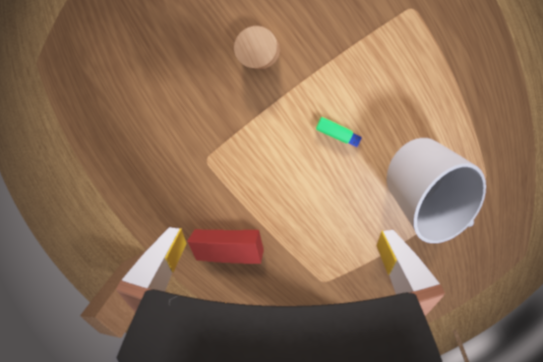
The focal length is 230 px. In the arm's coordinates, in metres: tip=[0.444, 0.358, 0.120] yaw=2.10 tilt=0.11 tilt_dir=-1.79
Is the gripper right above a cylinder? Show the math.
Cylinder: at (257, 47)
Going straight down, the gripper lands at: (292, 153)
Error right in the image ≈ -0.033 m
Error up in the image ≈ 0.108 m
Image right, in the arm's axes = (cos(yaw), sin(yaw)) = (cos(2.10), sin(2.10)) = (-0.505, 0.863)
Image up, in the arm's axes = (-sin(yaw), cos(yaw)) = (-0.863, -0.505)
Move = error right × image right + error up × image up = -0.033 × (-0.505, 0.863) + 0.108 × (-0.863, -0.505) = (-0.077, -0.083) m
Goal = tip + move = (0.444, 0.358) + (-0.077, -0.083) = (0.367, 0.275) m
Distance to move = √((-0.077)² + (-0.083)²) = 0.113 m
Lined up (within 0.02 m)? 0.113 ≥ 0.02, so no
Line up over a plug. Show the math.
Plug: at (337, 132)
Going straight down, the gripper lands at: (292, 153)
Error right in the image ≈ 0.044 m
Error up in the image ≈ 0.028 m
Image right, in the arm's axes = (cos(yaw), sin(yaw)) = (cos(2.10), sin(2.10)) = (-0.505, 0.863)
Image up, in the arm's axes = (-sin(yaw), cos(yaw)) = (-0.863, -0.505)
Move = error right × image right + error up × image up = 0.044 × (-0.505, 0.863) + 0.028 × (-0.863, -0.505) = (-0.046, 0.024) m
Goal = tip + move = (0.444, 0.358) + (-0.046, 0.024) = (0.398, 0.382) m
Distance to move = √((-0.046)² + 0.024²) = 0.052 m
Lined up before the move (within 0.02 m)? 0.052 ≥ 0.02, so no
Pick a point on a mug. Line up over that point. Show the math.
Mug: at (444, 198)
Going straight down, the gripper lands at: (292, 153)
Error right in the image ≈ 0.187 m
Error up in the image ≈ -0.041 m
Image right, in the arm's axes = (cos(yaw), sin(yaw)) = (cos(2.10), sin(2.10)) = (-0.505, 0.863)
Image up, in the arm's axes = (-sin(yaw), cos(yaw)) = (-0.863, -0.505)
Move = error right × image right + error up × image up = 0.187 × (-0.505, 0.863) + (-0.041) × (-0.863, -0.505) = (-0.059, 0.182) m
Goal = tip + move = (0.444, 0.358) + (-0.059, 0.182) = (0.385, 0.540) m
Distance to move = √((-0.059)² + 0.182²) = 0.191 m
Lined up before the move (within 0.02 m)? 0.191 ≥ 0.02, so no
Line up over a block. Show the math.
Block: at (226, 246)
Going straight down, the gripper lands at: (292, 153)
Error right in the image ≈ -0.077 m
Error up in the image ≈ -0.118 m
Image right, in the arm's axes = (cos(yaw), sin(yaw)) = (cos(2.10), sin(2.10)) = (-0.505, 0.863)
Image up, in the arm's axes = (-sin(yaw), cos(yaw)) = (-0.863, -0.505)
Move = error right × image right + error up × image up = -0.077 × (-0.505, 0.863) + (-0.118) × (-0.863, -0.505) = (0.141, -0.007) m
Goal = tip + move = (0.444, 0.358) + (0.141, -0.007) = (0.585, 0.351) m
Distance to move = √(0.141² + (-0.007)²) = 0.141 m
Lined up before the move (within 0.02 m)? 0.141 ≥ 0.02, so no
